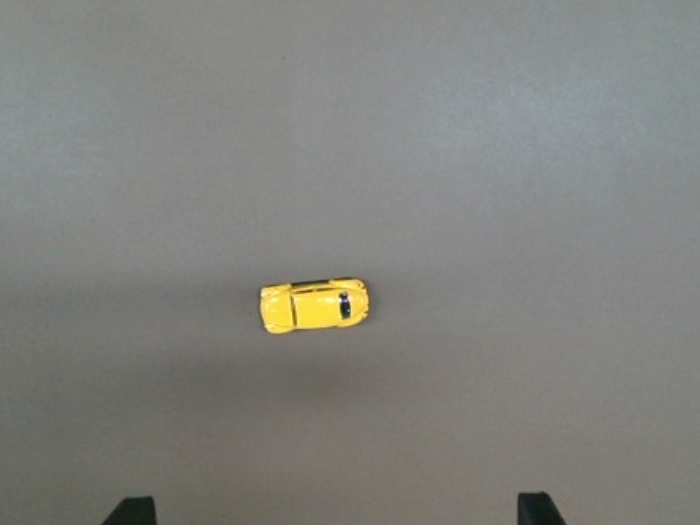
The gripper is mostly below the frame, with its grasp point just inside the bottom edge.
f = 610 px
Q1. If the hand keeps moving straight where it points, how far until the fingertips are level with the car?
A) 41 cm
B) 22 cm
C) 12 cm
D) 75 cm
A1. A) 41 cm

Q2. Test item: indicate whether the car is located left or right of the gripper.
A) right
B) left
A2. B) left

